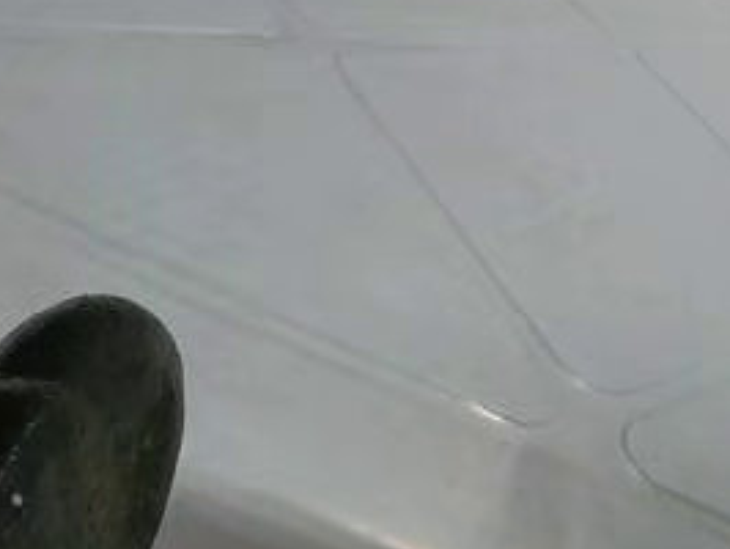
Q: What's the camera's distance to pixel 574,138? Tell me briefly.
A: Pixel 574,138 lies at roughly 26 cm from the camera.
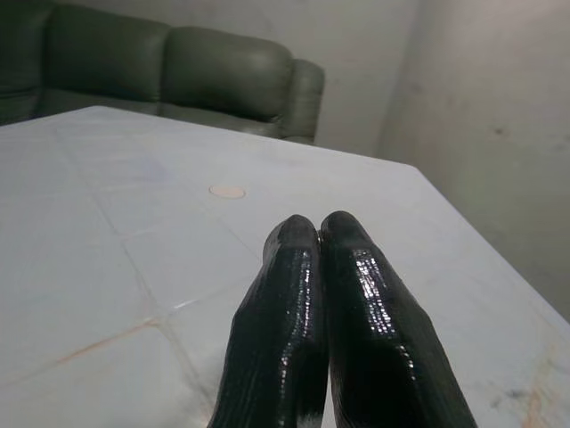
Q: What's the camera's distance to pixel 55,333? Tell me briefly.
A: Pixel 55,333 lies at roughly 23 cm from the camera.
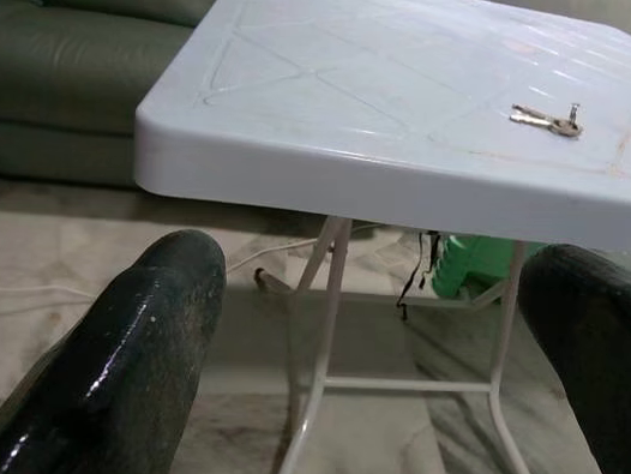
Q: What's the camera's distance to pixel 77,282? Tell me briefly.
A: Pixel 77,282 lies at roughly 109 cm from the camera.
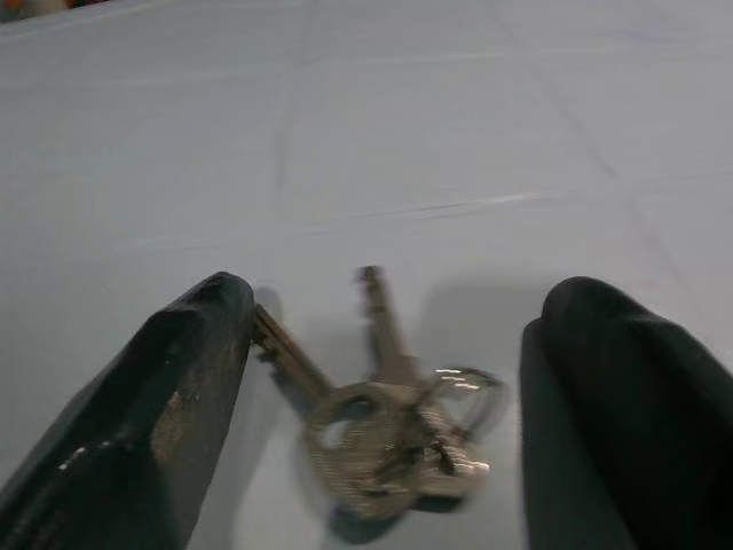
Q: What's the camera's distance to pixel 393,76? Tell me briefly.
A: Pixel 393,76 lies at roughly 21 cm from the camera.
